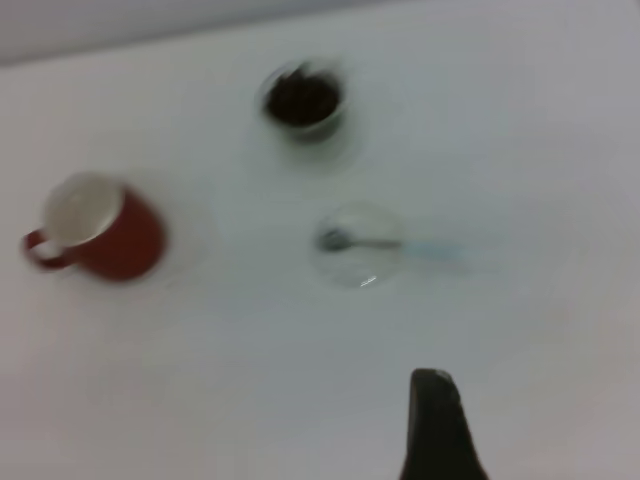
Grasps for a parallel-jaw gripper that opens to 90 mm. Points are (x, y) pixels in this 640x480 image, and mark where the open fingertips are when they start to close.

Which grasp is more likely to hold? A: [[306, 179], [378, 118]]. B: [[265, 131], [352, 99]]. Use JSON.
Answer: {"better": "B", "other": "slips"}

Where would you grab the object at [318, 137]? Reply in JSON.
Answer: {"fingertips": [[266, 133], [353, 102]]}

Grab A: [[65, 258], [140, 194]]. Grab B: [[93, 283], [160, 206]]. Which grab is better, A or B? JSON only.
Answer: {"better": "A", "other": "slips"}

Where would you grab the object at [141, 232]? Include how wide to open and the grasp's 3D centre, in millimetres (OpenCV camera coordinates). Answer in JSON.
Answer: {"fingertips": [[74, 266], [137, 190]], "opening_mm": 90, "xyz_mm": [-192, -16, 564]}

